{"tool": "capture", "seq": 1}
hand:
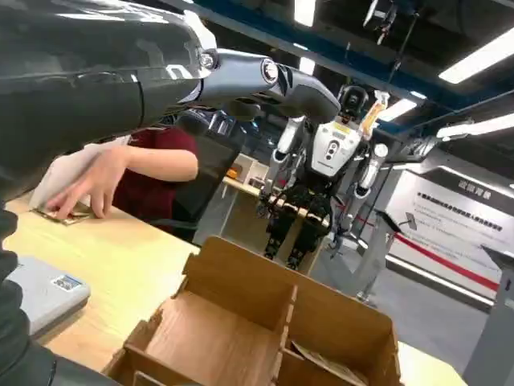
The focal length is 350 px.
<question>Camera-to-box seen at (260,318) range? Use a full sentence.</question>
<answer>The camera depth at the box seen at (260,318) is 322 millimeters.</answer>
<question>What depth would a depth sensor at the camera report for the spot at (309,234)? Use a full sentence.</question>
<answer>From where the picture was taken, the spot at (309,234) is about 2206 millimeters away.</answer>
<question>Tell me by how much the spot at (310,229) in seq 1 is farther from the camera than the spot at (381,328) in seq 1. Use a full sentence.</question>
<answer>The offset in depth of the spot at (310,229) in seq 1 relative to the spot at (381,328) in seq 1 is 1889 millimeters.</answer>
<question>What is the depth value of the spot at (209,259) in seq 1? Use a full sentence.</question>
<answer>Seen from the camera, the spot at (209,259) in seq 1 lies at a depth of 319 millimeters.</answer>
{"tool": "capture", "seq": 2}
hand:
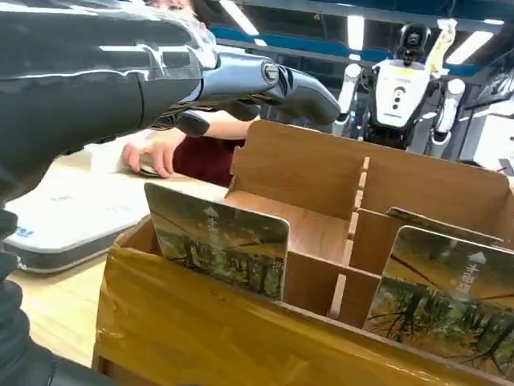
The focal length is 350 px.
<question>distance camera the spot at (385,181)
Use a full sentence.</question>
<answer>Relative to the camera, the spot at (385,181) sits at a depth of 254 millimeters.</answer>
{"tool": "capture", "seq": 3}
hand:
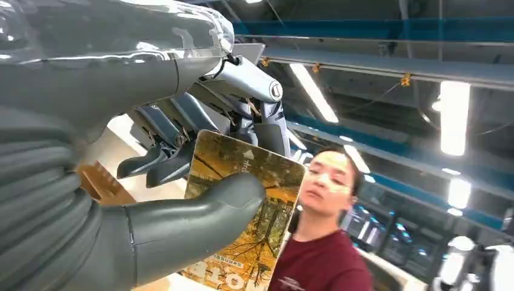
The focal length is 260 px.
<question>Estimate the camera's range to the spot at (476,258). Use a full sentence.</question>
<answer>In camera coordinates, the spot at (476,258) has a depth of 1347 millimeters.</answer>
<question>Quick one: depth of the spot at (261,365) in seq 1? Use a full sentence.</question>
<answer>Along the camera's viewing axis, the spot at (261,365) in seq 1 is 279 millimeters out.</answer>
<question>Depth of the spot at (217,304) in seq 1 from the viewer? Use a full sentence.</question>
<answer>The spot at (217,304) in seq 1 is at a depth of 324 millimeters.</answer>
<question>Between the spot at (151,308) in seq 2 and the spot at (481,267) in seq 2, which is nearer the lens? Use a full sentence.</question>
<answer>Of the spot at (481,267) in seq 2 and the spot at (151,308) in seq 2, the shallower in depth is the spot at (481,267) in seq 2.</answer>
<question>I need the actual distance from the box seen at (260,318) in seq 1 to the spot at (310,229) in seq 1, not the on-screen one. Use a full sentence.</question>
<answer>Measured in 3D, the distance from the box seen at (260,318) in seq 1 to the spot at (310,229) in seq 1 is 1914 millimeters.</answer>
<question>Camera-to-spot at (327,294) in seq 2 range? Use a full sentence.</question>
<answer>Seen from the camera, the spot at (327,294) in seq 2 lies at a depth of 152 millimeters.</answer>
